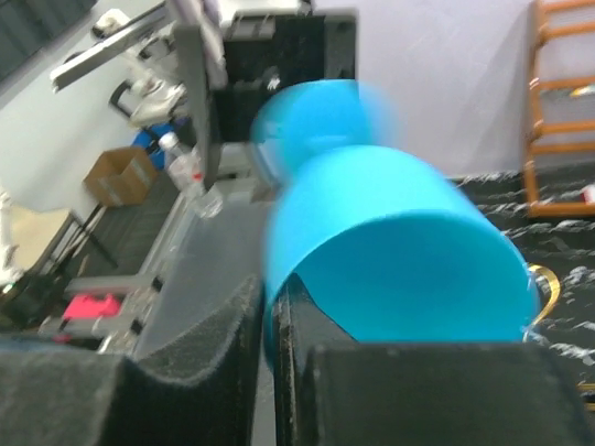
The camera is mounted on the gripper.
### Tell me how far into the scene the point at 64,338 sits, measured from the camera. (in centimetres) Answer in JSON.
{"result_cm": 92.4}

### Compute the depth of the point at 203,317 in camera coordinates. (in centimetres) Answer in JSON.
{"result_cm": 85.1}

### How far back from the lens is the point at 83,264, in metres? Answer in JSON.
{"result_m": 2.440}

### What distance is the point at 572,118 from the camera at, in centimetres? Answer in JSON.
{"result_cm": 73.8}

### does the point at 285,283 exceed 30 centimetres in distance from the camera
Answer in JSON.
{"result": false}

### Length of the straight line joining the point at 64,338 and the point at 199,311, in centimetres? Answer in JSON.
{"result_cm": 32.3}

